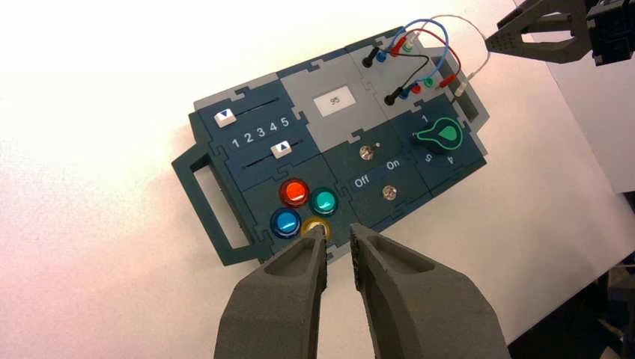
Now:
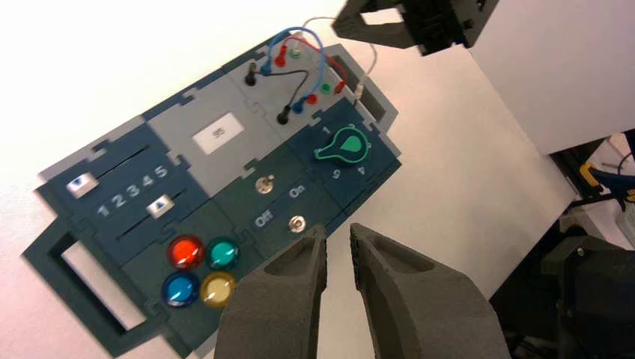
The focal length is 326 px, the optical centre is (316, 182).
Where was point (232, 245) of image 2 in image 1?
[333, 197]
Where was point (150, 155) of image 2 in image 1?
[278, 107]
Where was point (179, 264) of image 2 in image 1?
[288, 201]
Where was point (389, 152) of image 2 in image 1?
[477, 149]
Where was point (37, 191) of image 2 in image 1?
[190, 115]
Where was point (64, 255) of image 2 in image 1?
[196, 174]
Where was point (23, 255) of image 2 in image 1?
[172, 164]
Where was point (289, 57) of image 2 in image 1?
[402, 50]
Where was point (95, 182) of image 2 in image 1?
[234, 118]
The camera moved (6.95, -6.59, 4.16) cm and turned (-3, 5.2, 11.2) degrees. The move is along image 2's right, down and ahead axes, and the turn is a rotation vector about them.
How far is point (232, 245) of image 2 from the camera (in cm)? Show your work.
Match in image 1: (333, 197)
Lens distortion: small
Without the rotation = (333, 197) rotated by (3, -5.2, -11.2) degrees = (304, 179)
Disparity in x = 304 - 232 = 72 px
Pixels from centre = 304 - 316 = -12 px
Depth = (focal length × move right - pixels from centre × move ahead) / disparity = (326 × 6.95 - (-12) × 4.16) / 72 = (2265.7 - (-49.92)) / 72 = 2315.62 / 72 = 32.2 cm
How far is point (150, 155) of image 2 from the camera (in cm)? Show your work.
Match in image 1: (278, 107)
Lens distortion: small
Without the rotation = (278, 107) rotated by (3, -5.2, -11.2) degrees = (231, 100)
Disparity in x = 231 - 150 = 81 px
Pixels from centre = 231 - 316 = -85 px
Depth = (focal length × move right - pixels from centre × move ahead) / disparity = (326 × 6.95 - (-85) × 4.16) / 81 = (2265.7 - (-353.6)) / 81 = 2619.3 / 81 = 32.3 cm
